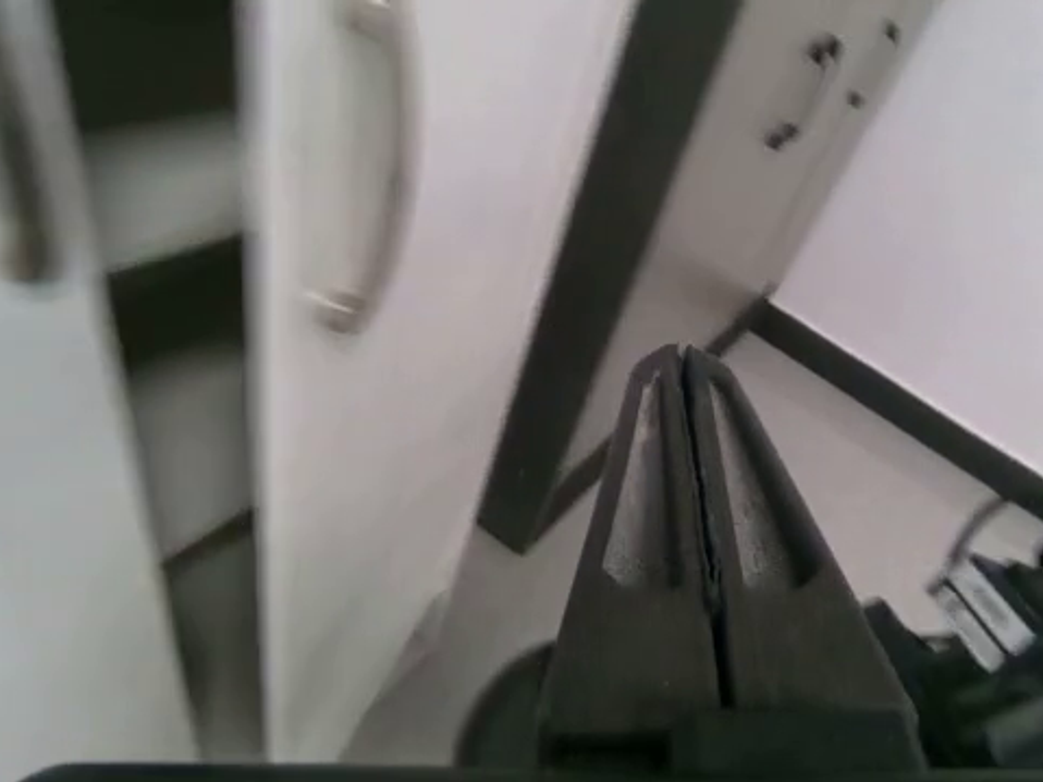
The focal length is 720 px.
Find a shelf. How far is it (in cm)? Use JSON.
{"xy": [160, 194], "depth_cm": 22.4}
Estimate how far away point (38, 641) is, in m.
0.264
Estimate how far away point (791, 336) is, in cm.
134.2
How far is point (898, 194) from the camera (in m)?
1.133
